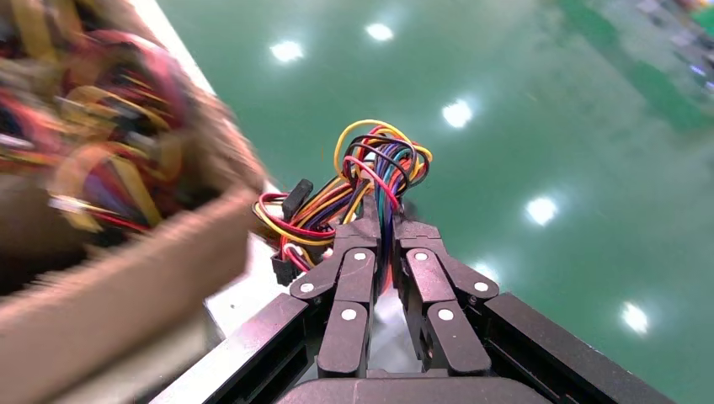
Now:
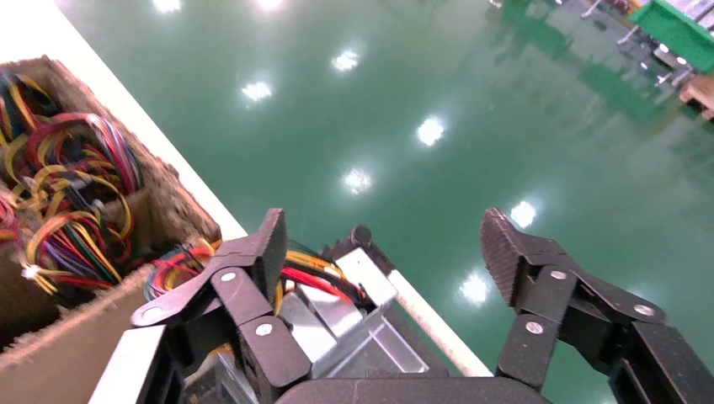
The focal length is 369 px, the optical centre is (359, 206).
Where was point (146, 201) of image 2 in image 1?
[193, 143]
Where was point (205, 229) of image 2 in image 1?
[252, 180]
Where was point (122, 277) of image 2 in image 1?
[158, 221]
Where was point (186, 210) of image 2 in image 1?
[234, 158]
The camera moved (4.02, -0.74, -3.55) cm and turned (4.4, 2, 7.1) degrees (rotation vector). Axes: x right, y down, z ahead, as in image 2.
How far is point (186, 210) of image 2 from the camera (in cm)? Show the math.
Same point in image 1: (234, 158)
Lens distortion: small
Corrected for the turn = (234, 158) rotated by (-4.4, -2, -7.1) degrees = (217, 203)
Disparity in x = 217 - 186 = 31 px
Pixels from centre = 217 - 359 = -142 px
Depth = (focal length · move right - pixels from centre · move ahead) / disparity = (369 · 4.02 - (-142) · (-3.55)) / 31 = (1483.38 - 504.1) / 31 = 979.28 / 31 = 31.6 cm
